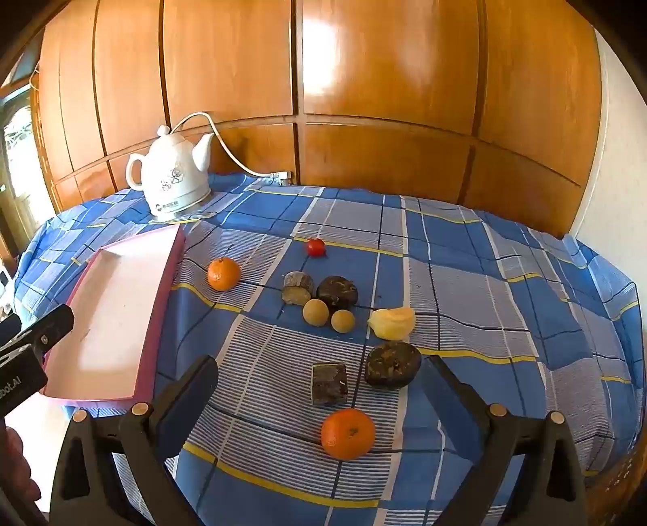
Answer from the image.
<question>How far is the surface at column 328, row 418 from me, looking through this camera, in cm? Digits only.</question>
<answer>15.5</answer>
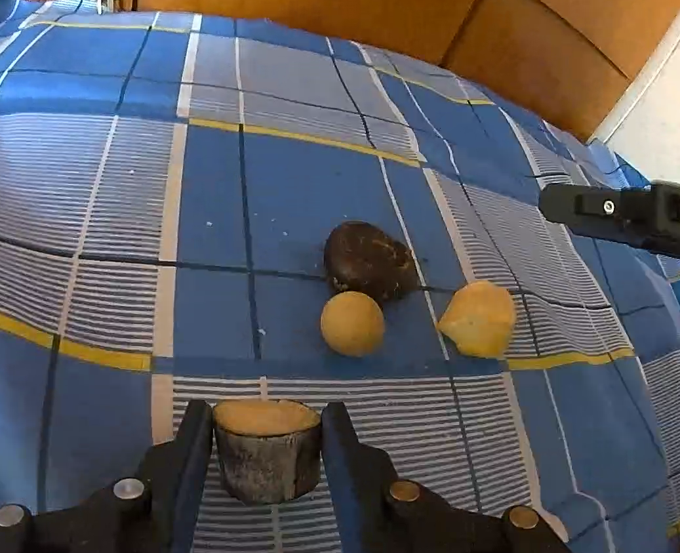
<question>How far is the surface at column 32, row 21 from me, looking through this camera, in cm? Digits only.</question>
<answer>23.9</answer>
